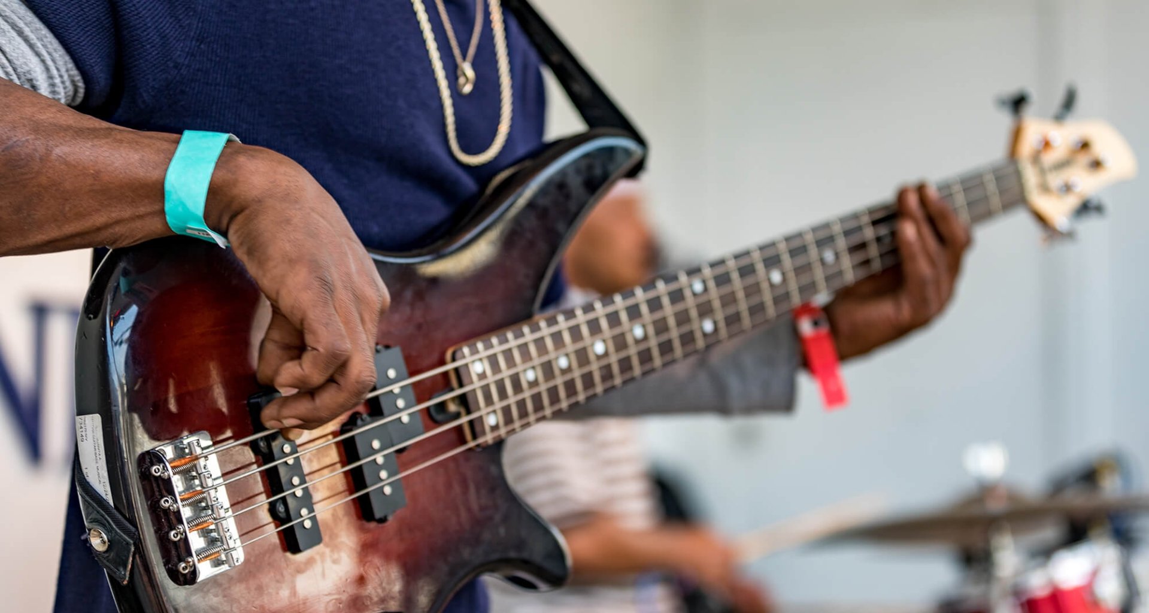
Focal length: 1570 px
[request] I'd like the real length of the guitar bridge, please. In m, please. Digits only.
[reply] 0.08
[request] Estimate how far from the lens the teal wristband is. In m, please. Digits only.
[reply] 0.85
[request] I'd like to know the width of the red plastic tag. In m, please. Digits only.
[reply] 0.03
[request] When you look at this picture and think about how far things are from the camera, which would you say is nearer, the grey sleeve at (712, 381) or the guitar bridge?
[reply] guitar bridge
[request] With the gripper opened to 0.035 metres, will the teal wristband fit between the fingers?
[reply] Yes
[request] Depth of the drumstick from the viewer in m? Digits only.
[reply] 2.44
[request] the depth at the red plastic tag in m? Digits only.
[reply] 1.26
